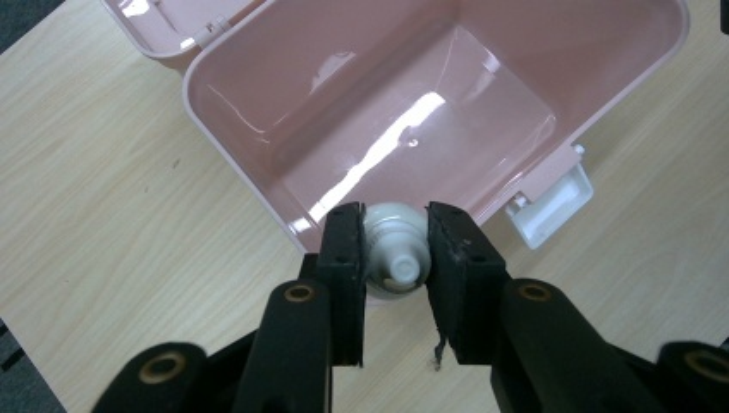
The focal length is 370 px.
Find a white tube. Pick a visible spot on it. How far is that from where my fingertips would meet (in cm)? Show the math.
Where the fingertips would meet: at (396, 231), depth ~ 11.4 cm
White tube: at (394, 250), depth ~ 8.8 cm
Ahead = object depth - fingertip depth = 8.8 - 11.4 = -2.6 cm
Right of the fingertips ~ -0.2 cm
Down from the fingertips ~ 0.3 cm
Straight-line distance = sqrt(ahead**2 + right**2 + down**2) = sqrt((-2.6)**2 + (-0.2)**2 + 0.3**2) = 2.6 cm
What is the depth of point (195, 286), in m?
0.298
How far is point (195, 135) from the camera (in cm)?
32.0
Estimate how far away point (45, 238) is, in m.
0.314
